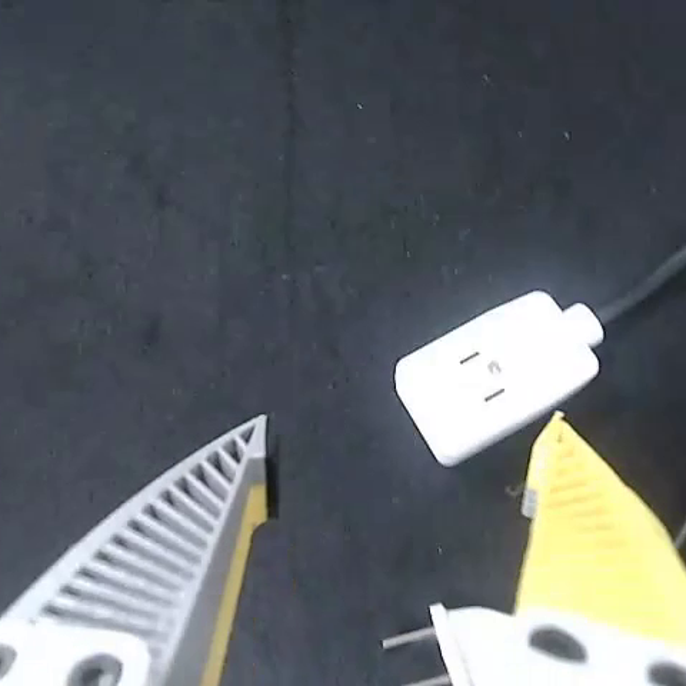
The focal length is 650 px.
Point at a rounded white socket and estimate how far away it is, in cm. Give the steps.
Location: (493, 375)
Opposite edges: (414, 419), (597, 316)
Span in the image = √((597 - 414)² + (419 - 316)²) = 210 px
Physical span ≈ 5.8 cm
Depth = focal length × physical span / span in the image = 650 × 5.8 / 210 = 18.0 cm
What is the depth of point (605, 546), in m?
0.077
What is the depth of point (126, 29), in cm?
27.8
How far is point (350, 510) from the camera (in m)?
0.196
